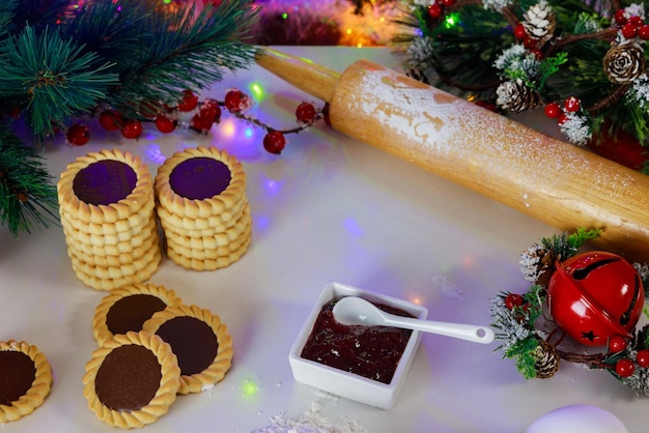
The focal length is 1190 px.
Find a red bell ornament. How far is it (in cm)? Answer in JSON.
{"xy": [595, 297], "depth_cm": 67.1}
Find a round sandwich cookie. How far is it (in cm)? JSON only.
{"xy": [132, 379], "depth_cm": 66.0}
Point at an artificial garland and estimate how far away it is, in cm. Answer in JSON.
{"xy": [196, 119], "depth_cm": 83.0}
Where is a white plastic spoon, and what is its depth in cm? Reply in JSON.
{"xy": [387, 319], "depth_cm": 67.5}
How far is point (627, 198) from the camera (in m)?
0.726
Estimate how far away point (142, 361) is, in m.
0.663
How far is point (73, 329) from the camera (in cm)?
71.5
